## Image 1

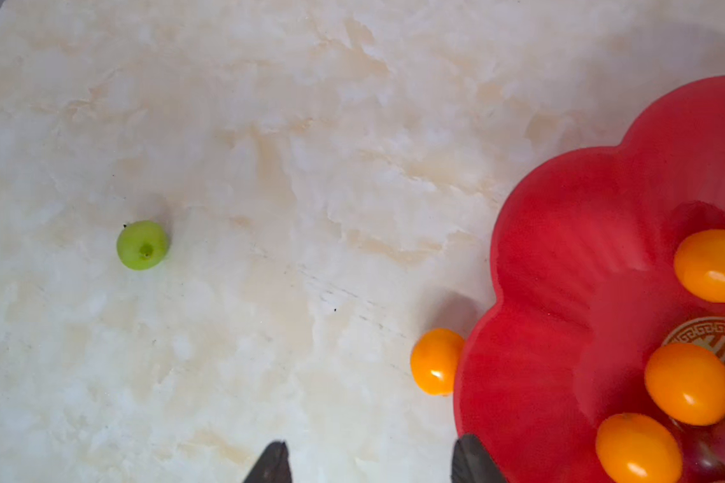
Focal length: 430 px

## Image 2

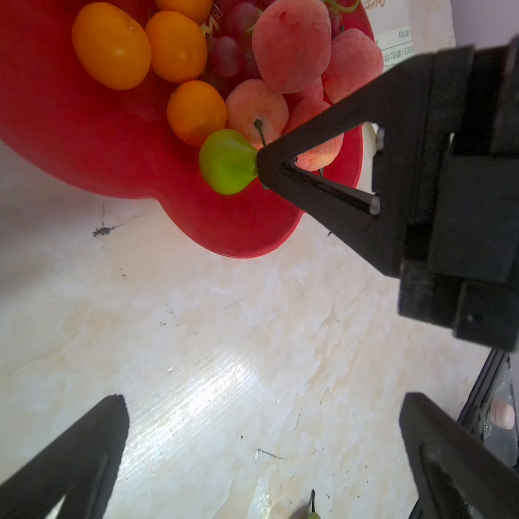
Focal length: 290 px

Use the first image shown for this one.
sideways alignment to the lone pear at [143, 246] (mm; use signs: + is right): -145
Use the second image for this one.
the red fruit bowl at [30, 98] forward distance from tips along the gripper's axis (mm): 53
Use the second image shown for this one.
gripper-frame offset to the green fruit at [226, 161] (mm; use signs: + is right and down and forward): -15, -60, 78
